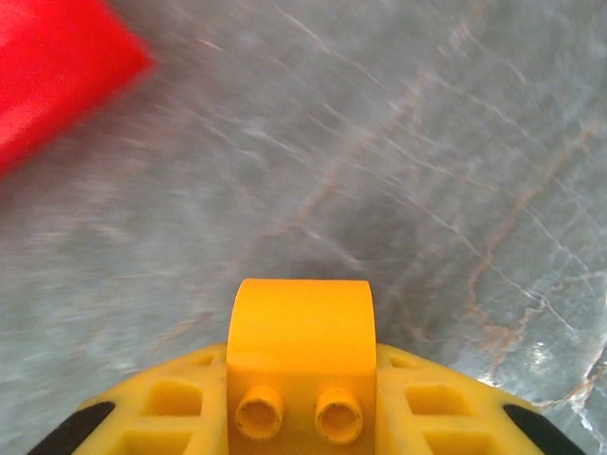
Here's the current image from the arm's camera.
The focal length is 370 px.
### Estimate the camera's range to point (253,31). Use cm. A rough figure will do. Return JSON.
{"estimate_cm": 13}

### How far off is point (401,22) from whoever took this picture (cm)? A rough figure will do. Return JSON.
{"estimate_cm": 12}

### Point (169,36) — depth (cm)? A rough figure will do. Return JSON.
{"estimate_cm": 13}

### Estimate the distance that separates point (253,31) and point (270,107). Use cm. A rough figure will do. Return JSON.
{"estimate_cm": 3}

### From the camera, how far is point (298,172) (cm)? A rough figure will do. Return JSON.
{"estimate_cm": 12}

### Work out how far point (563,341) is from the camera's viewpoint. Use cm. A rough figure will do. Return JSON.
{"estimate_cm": 11}

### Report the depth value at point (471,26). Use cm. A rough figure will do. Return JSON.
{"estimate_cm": 11}

